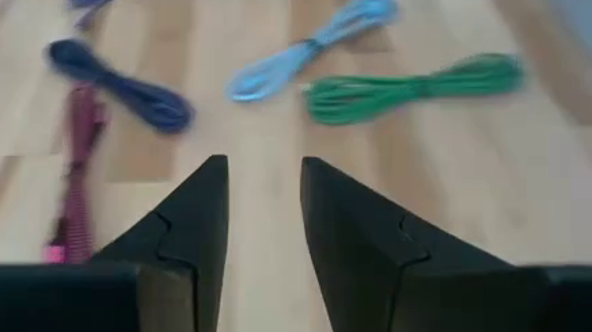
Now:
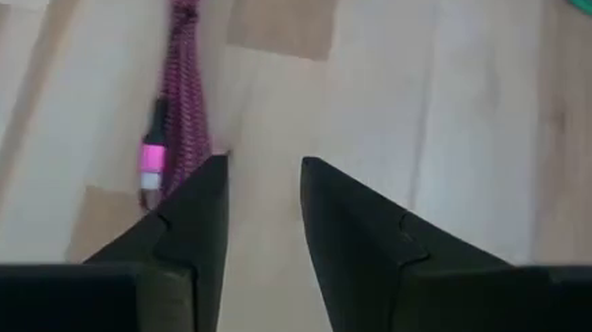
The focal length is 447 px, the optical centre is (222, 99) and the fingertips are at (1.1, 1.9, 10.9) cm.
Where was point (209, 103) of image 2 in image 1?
[96, 220]
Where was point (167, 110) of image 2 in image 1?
[66, 225]
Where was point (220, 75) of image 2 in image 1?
[103, 203]
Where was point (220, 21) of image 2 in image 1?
[103, 170]
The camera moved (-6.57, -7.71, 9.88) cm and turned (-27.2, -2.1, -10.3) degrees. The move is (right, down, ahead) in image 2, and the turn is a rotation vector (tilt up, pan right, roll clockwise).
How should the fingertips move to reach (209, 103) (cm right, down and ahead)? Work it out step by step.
Match in image 1: (96, 220)
Lens distortion: small
Without the rotation = (96, 220) rotated by (27.2, 2.1, 10.3) degrees = (114, -18)
Parallax in y = -18 − 103 = -121 px
Pixels from centre = -18 − 99 = -117 px
Depth = (focal length × move down − pixels from centre × move ahead) ÷ parallax = (447 × (-7.71) − (-117) × 9.88) ÷ (-121) = (-3446.37 − (-1155.96)) ÷ (-121) = -2290.41 ÷ (-121) = 18.9 cm
Right of the camera = (x − centre x) × depth ÷ focal length = (209 − 222) × 18.9 ÷ 447 = -0.5 cm
Down from the camera = (y − centre y) × depth ÷ focal length = (103 − 99) × 18.9 ÷ 447 = 0.2 cm
Offset = (right, down, depth) − fingertips = (-0.5, 0.2, 18.9) − (1.1, 1.9, 10.9) = (-1.6, -1.7, 8.0) cm
Between the fingers? no
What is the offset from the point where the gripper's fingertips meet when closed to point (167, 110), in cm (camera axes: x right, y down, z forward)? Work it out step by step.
Match in image 1: (66, 225)
Lens distortion: small
Without the rotation = (66, 225) rotated by (27.2, 2.1, 10.3) degrees = (84, -19)
Parallax in y = -19 − 110 = -129 px
Pixels from centre = -19 − 99 = -118 px
Depth = (focal length × move down − pixels from centre × move ahead) ÷ parallax = (447 × (-7.71) − (-118) × 9.88) ÷ (-129) = (-3446.37 − (-1165.84)) ÷ (-129) = -2280.53 ÷ (-129) = 17.7 cm
Right of the camera = (x − centre x) × depth ÷ focal length = (167 − 222) × 17.7 ÷ 447 = -2.2 cm
Down from the camera = (y − centre y) × depth ÷ focal length = (110 − 99) × 17.7 ÷ 447 = 0.4 cm
Offset = (right, down, depth) − fingertips = (-2.2, 0.4, 17.7) − (1.1, 1.9, 10.9) = (-3.3, -1.5, 6.8) cm
Between the fingers? no
